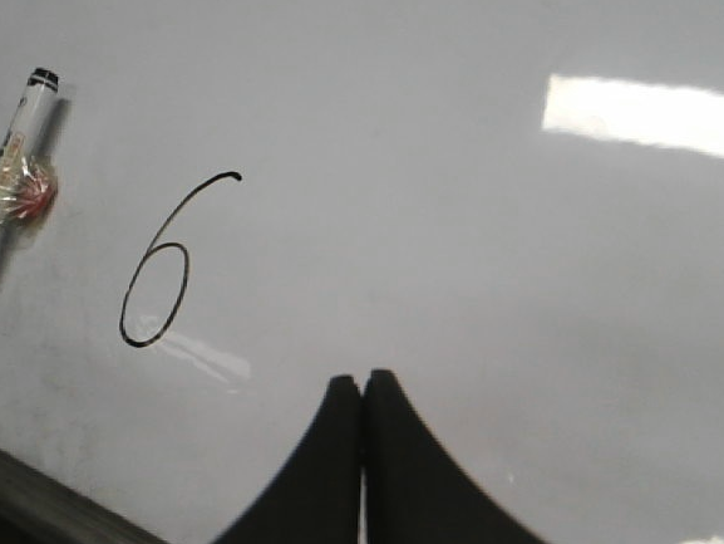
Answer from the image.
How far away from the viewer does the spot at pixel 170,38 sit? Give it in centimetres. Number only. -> 36.5
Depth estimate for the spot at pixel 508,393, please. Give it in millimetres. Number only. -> 246
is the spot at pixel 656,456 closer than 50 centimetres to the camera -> yep
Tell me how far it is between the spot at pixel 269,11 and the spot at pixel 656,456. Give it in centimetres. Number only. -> 28.7
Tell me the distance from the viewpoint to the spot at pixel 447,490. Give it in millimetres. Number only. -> 76
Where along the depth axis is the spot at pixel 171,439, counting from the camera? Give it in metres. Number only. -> 0.299
